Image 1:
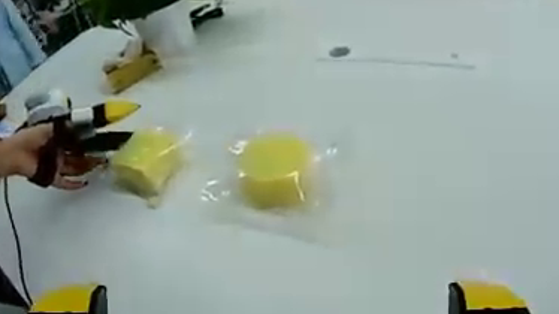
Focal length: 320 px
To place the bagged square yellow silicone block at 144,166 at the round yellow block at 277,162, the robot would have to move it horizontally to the right in the image.
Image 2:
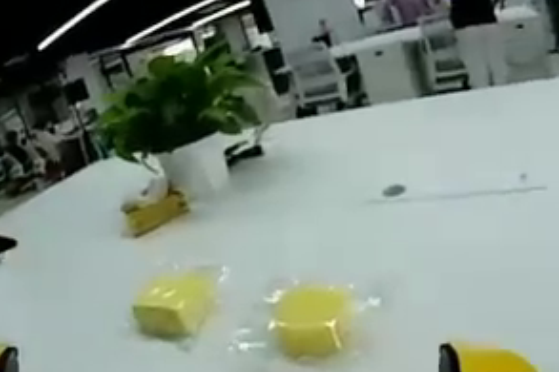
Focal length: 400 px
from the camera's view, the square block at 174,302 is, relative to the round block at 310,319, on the left.
